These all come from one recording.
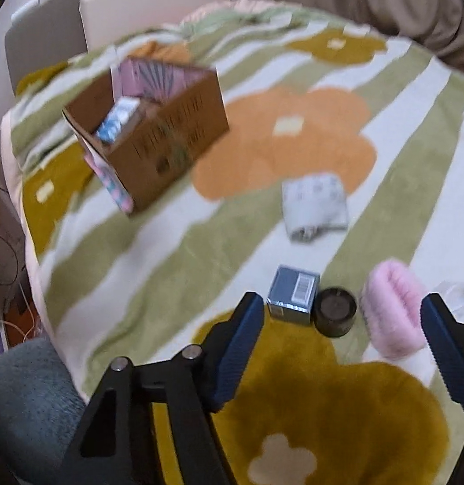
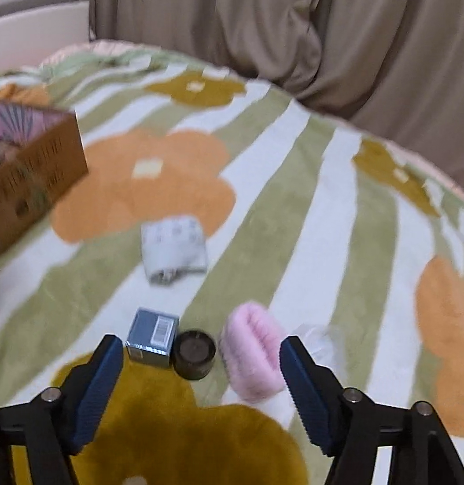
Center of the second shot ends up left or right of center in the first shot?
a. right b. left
a
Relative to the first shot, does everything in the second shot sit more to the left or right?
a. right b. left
b
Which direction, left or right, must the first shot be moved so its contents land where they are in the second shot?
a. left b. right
a
